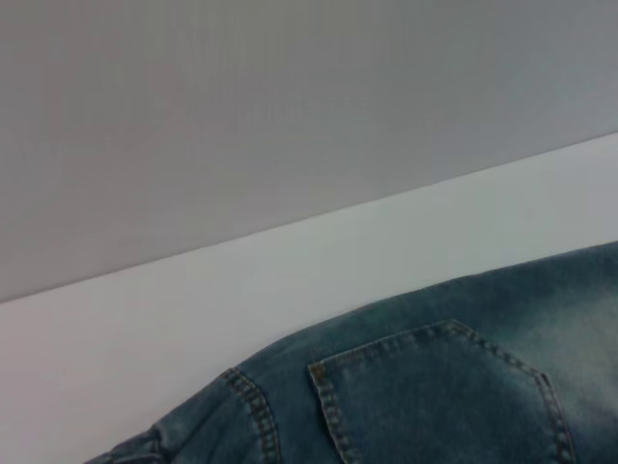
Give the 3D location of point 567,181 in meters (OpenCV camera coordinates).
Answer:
(0.227, -0.046, 0.510)

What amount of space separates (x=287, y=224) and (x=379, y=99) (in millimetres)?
120

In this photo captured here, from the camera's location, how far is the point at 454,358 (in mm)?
357

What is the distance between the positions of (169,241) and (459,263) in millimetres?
212

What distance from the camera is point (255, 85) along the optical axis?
38.1 cm

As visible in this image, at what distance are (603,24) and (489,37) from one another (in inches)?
4.52

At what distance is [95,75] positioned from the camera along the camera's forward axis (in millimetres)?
336

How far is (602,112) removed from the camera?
1.790 feet

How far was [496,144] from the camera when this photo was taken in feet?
1.679

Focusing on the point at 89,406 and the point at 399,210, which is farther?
the point at 399,210

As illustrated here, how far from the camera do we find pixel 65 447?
325 millimetres

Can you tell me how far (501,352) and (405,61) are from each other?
209 millimetres

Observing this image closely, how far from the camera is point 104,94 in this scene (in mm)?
345

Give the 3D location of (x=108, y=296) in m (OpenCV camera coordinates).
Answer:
(-0.135, 0.043, 0.412)

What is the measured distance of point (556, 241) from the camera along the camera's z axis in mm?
448

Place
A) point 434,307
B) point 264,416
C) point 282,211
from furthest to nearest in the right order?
1. point 282,211
2. point 434,307
3. point 264,416

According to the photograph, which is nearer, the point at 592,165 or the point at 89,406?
the point at 89,406
